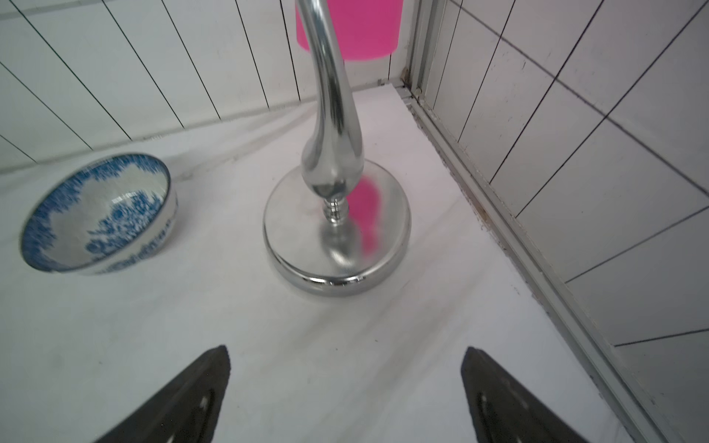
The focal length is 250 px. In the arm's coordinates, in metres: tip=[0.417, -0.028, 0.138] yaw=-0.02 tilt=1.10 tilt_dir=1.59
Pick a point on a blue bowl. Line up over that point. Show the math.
Blue bowl: pixel (102, 222)
Going straight down, the gripper lands at: (358, 390)
Error right in the picture ~ -0.258 m
Error up in the picture ~ 0.130 m
Picture right, in the arm's axes = (cos(yaw), sin(yaw)) = (cos(-0.02), sin(-0.02)) = (1.000, -0.020)
Picture up, in the arm's axes = (-sin(yaw), cos(yaw)) = (0.020, 1.000)
Move = error right * picture right + error up * picture up = -0.258 * (1.000, -0.020) + 0.130 * (0.020, 1.000) = (-0.255, 0.135) m
Target = tip + move = (0.417, -0.028) + (-0.255, 0.135) = (0.162, 0.107) m
Distance to move = sqrt((-0.255)**2 + 0.135**2) = 0.289 m
Lined up before moving (within 0.02 m)? 0.289 >= 0.02, so no
